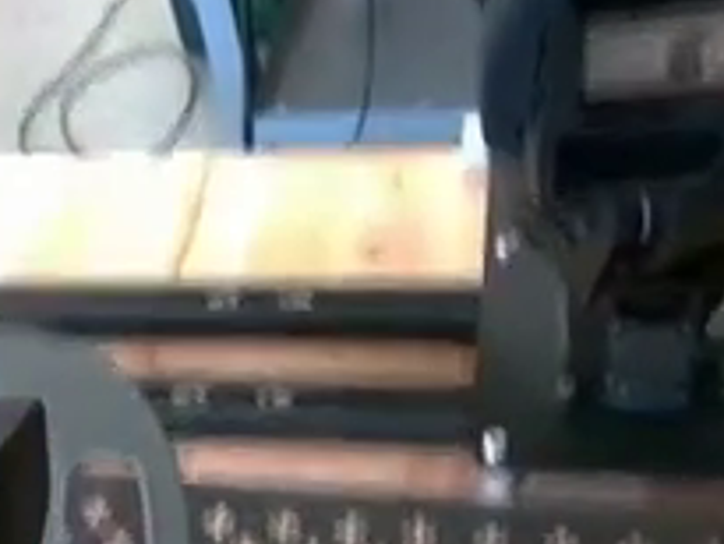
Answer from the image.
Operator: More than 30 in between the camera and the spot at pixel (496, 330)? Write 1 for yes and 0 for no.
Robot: 0
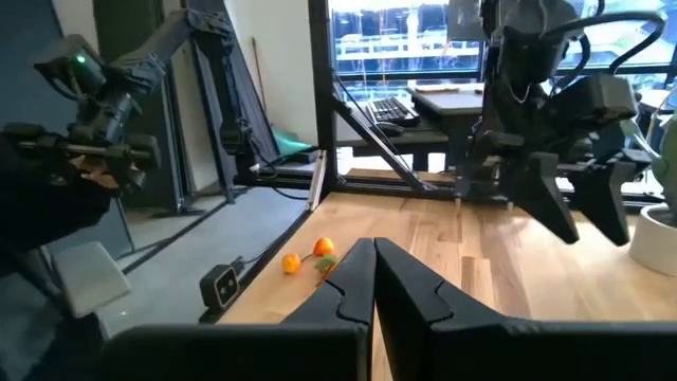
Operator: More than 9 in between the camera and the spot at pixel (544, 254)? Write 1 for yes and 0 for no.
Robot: 1
